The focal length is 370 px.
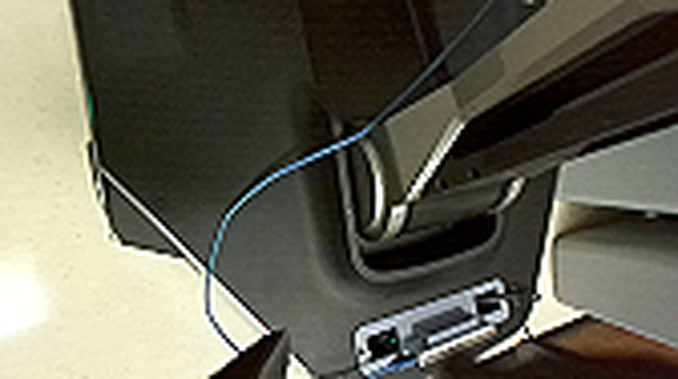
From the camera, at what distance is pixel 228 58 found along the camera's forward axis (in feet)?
1.27

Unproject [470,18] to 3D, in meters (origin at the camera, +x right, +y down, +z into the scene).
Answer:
(0.182, -0.238, 0.508)

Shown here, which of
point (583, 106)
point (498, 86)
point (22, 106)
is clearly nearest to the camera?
point (583, 106)

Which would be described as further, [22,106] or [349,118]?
[22,106]

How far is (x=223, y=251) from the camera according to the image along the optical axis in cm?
36.4

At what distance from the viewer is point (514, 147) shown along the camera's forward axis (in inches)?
8.84

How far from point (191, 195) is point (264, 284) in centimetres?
11.5

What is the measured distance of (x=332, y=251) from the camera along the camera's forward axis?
1.290ft

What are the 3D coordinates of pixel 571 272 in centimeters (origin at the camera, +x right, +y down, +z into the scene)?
(61.9, 22.1, 97.6)

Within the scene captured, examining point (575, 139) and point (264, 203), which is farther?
point (264, 203)

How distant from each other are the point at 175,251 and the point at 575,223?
1.08 meters

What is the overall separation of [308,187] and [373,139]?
87 millimetres

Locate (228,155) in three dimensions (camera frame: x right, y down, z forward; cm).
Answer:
(-11.3, -3.5, 37.3)

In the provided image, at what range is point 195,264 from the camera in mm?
354

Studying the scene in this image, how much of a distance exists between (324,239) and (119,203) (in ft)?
0.66

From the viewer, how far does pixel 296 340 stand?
0.38m

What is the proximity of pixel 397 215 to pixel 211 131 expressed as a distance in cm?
20.5

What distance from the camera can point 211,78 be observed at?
1.245 feet

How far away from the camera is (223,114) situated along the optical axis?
0.38 m

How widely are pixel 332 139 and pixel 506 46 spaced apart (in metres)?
0.22

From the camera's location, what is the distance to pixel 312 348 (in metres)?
0.39

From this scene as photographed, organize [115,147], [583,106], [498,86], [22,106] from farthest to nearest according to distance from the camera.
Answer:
[22,106] → [115,147] → [498,86] → [583,106]
